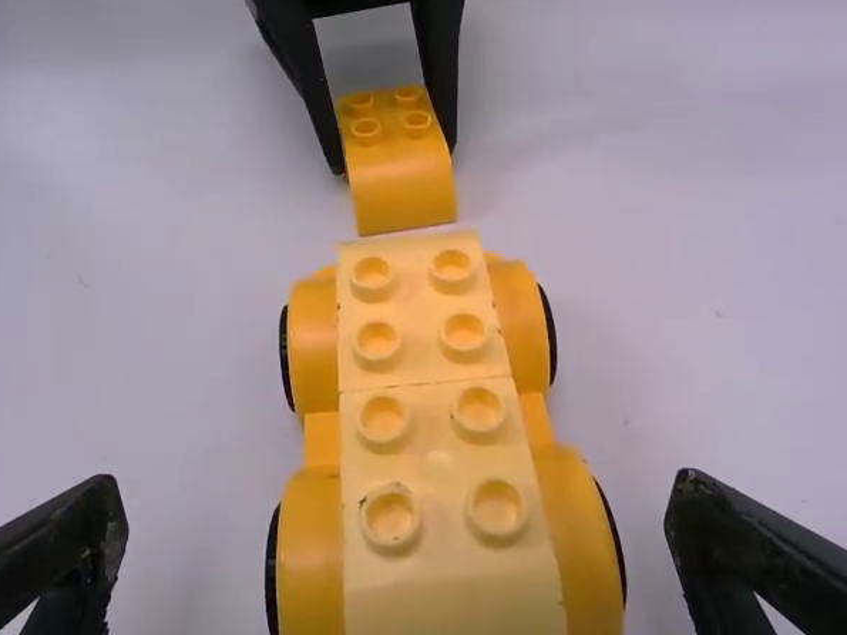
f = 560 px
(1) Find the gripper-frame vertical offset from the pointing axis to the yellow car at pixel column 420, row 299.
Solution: Up: 24 millimetres.
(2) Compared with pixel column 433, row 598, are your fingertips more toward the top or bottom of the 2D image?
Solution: Top.
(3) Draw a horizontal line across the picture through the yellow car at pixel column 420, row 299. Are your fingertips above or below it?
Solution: Below.
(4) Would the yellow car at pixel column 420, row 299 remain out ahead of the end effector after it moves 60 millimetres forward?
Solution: No.
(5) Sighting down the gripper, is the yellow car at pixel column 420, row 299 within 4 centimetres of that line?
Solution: Yes.
